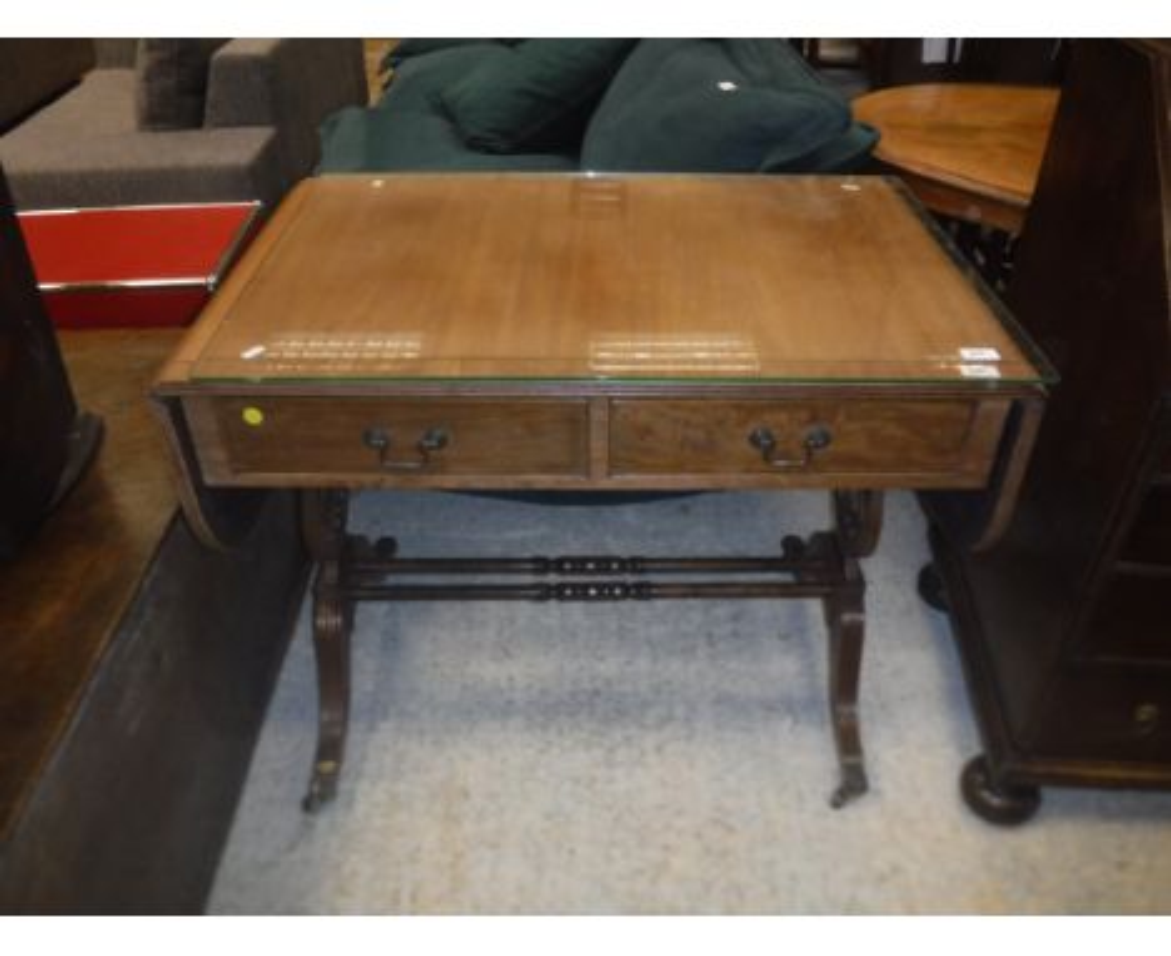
Which object, the mahogany sofa table @ (596, 384) or the green sofa, has more distance to the camera?
Answer: the green sofa
Along its longest axis, how long is the mahogany sofa table @ (596, 384)?
Answer: 1.06 m
